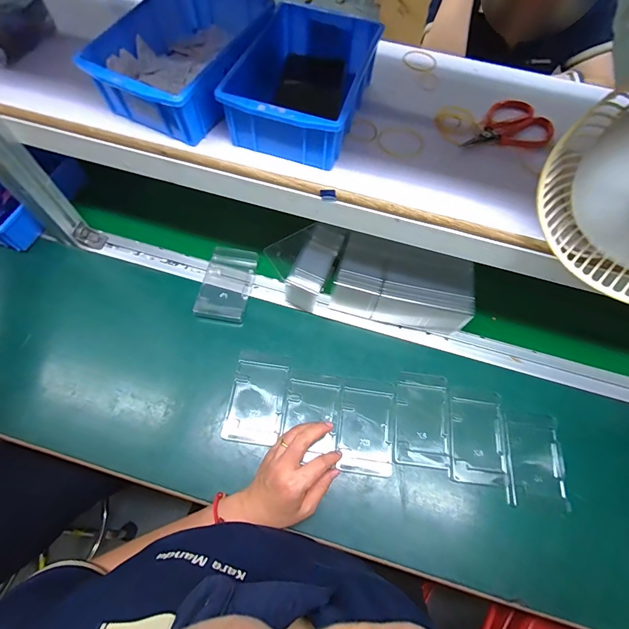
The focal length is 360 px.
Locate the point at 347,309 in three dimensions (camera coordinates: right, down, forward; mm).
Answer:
(53, -7, 568)

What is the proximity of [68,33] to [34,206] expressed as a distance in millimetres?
249

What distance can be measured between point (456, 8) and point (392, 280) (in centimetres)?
60.5

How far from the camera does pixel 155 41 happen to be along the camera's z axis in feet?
1.431

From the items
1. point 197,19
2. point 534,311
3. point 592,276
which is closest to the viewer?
point 592,276

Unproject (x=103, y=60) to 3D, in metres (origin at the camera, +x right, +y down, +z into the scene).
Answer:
(-0.230, -0.276, 0.387)

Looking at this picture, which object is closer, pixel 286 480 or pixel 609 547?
pixel 286 480

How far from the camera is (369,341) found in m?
0.556

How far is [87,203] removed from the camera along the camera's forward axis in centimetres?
67.8

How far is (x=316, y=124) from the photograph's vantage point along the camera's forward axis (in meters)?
0.348

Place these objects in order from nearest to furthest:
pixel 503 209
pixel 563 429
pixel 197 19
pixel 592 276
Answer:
pixel 592 276
pixel 503 209
pixel 197 19
pixel 563 429

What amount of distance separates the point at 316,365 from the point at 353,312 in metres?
0.106

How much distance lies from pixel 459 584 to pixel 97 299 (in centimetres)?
67.4

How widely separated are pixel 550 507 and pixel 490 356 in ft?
0.710

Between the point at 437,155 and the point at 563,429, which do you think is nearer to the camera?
the point at 437,155

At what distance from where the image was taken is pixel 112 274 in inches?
24.19

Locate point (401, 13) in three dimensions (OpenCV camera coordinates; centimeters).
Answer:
(49.7, -171.1, 202.3)

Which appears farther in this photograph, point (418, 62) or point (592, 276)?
point (418, 62)

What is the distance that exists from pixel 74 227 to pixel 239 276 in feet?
0.926

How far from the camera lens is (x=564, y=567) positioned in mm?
464

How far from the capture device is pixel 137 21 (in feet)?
1.327

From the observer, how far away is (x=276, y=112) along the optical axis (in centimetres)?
34.5

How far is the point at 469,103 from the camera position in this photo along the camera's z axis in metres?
0.469
